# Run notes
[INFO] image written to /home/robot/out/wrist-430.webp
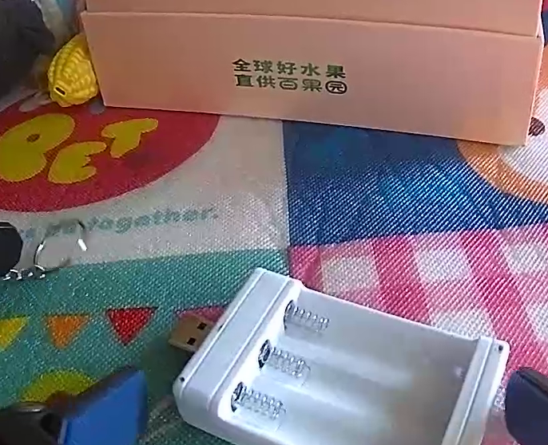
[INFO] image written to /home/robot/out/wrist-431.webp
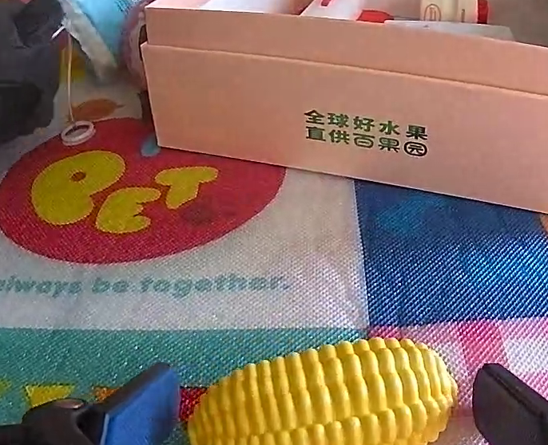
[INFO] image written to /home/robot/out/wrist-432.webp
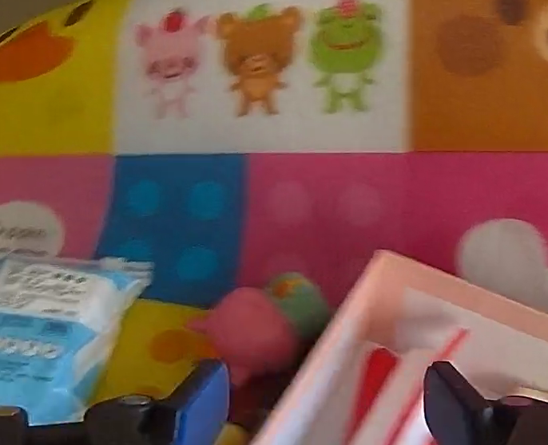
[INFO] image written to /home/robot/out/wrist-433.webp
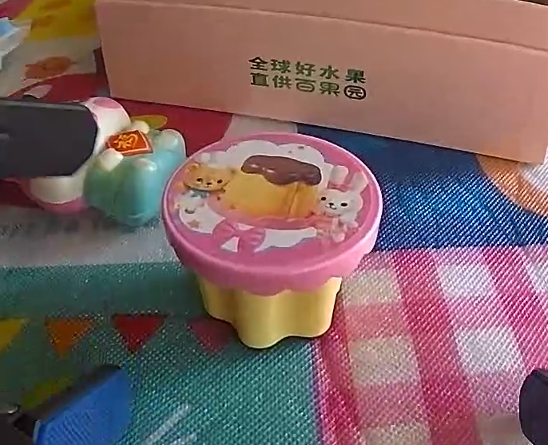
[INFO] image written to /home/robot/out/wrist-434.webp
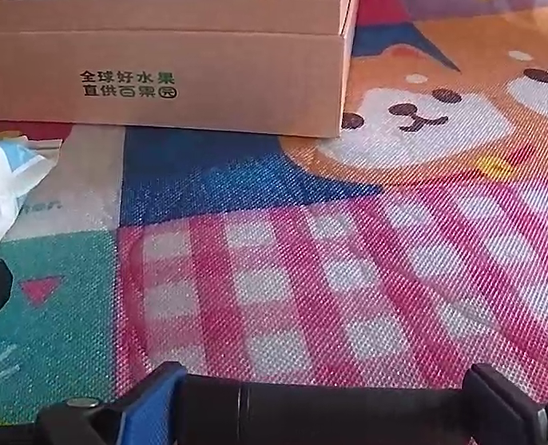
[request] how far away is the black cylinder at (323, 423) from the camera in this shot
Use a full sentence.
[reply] Measured from the camera, the black cylinder at (323, 423) is 12.5cm away.
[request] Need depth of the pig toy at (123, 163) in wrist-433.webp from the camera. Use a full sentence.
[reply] Looking through the camera, the pig toy at (123, 163) in wrist-433.webp is about 18.7cm away.
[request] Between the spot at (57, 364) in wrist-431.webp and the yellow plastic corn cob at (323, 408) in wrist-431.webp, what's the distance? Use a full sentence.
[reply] The estimated distance from the yellow plastic corn cob at (323, 408) in wrist-431.webp to the spot at (57, 364) in wrist-431.webp is 9.1cm.
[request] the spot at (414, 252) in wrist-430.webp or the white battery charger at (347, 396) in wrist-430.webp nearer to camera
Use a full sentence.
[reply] Comparing how far the spot at (414, 252) in wrist-430.webp and the white battery charger at (347, 396) in wrist-430.webp are from the camera, the nearer is the white battery charger at (347, 396) in wrist-430.webp.
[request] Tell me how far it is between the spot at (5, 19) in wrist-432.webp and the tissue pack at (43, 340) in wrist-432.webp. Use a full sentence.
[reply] Taking depth into account, the spot at (5, 19) in wrist-432.webp and the tissue pack at (43, 340) in wrist-432.webp are 80.4cm apart.
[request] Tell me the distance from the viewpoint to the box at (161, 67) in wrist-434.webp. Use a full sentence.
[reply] The z-distance from the camera to the box at (161, 67) in wrist-434.webp is 25.8cm.
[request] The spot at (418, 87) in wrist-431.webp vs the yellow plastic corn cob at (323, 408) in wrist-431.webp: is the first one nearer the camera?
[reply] No.
